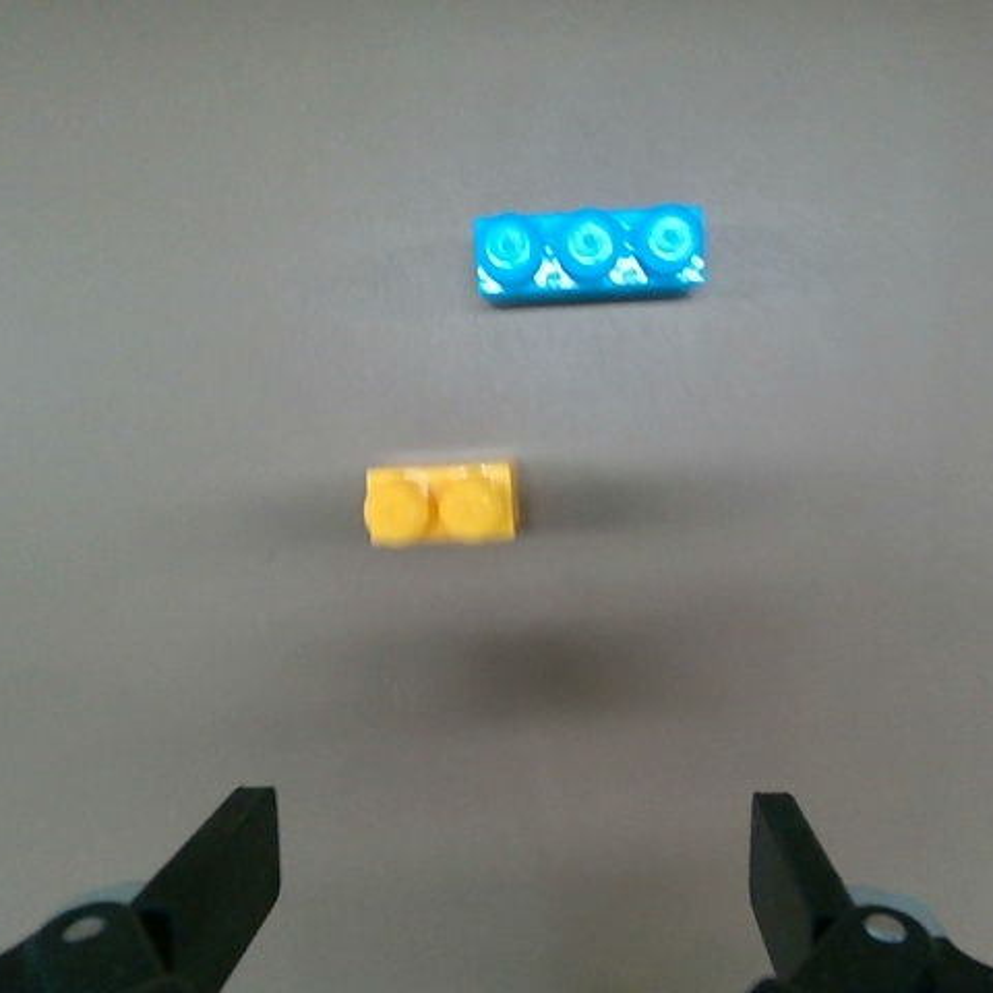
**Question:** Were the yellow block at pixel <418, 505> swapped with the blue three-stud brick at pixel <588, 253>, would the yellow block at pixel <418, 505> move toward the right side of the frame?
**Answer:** Yes.

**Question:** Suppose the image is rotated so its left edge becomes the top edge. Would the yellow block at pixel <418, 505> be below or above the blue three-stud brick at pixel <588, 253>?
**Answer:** Above.

